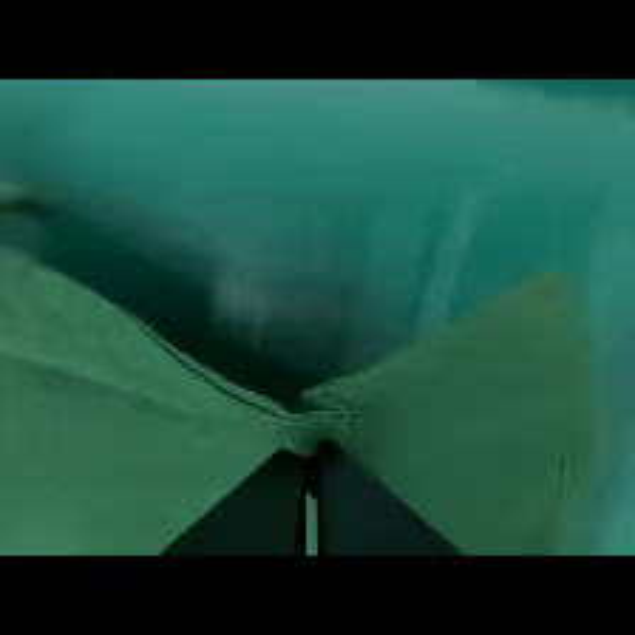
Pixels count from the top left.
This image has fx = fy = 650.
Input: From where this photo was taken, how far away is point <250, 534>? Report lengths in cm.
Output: Approximately 11.2cm
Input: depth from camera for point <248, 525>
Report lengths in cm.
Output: Approximately 11.5cm
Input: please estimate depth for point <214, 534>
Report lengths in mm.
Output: Approximately 112mm
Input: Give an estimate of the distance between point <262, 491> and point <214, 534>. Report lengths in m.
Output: Approximately 0.020m
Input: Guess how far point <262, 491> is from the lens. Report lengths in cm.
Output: Approximately 13.0cm
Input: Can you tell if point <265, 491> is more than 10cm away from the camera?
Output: Yes
